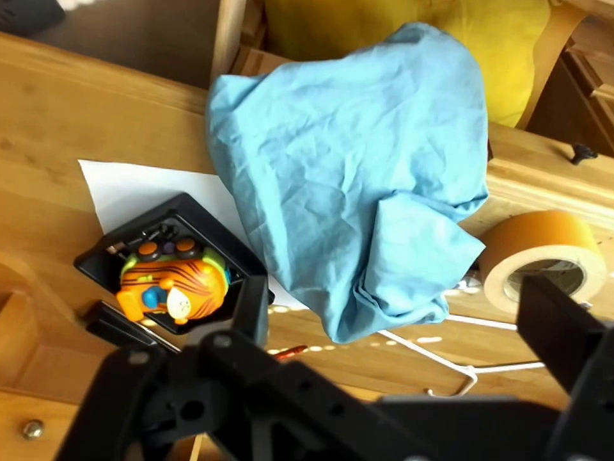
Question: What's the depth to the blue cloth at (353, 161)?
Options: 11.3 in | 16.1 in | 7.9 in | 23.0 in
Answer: 16.1 in

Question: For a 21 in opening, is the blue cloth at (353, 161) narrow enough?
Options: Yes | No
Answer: Yes

